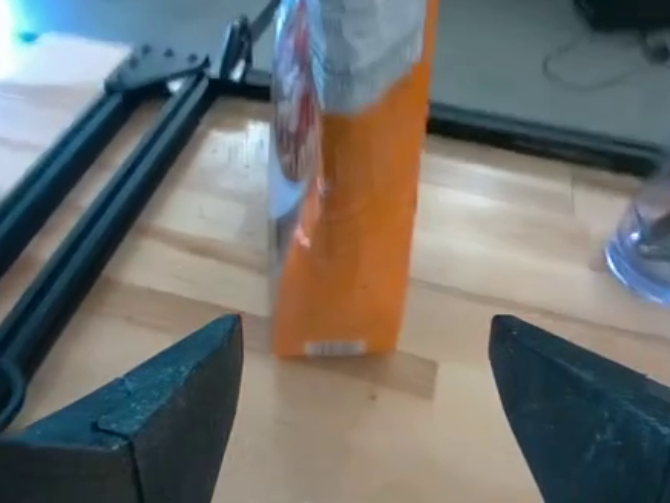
Depth-wise, the point at (471,448) or the point at (494,126): which comes first?
A. the point at (494,126) B. the point at (471,448)
-> B
Distance, the point at (471,448) to the point at (583,362)?
A. 18.4cm B. 9.2cm
-> A
Distance between the point at (141,473) and the point at (137,330) please
A. 23.6cm B. 39.2cm C. 8.5cm D. 14.2cm
-> A
what is distance of the point at (583,362) to the camera
A. 8.1cm B. 17.2cm
-> A
The point at (141,473) vs the point at (103,151): is the first one farther from the camera?
A. Yes B. No
-> B
distance camera the point at (137,330)
A. 12.9cm B. 27.8cm
-> B
the camera and the point at (180,108) more than 50cm apart?
A. Yes B. No
-> B
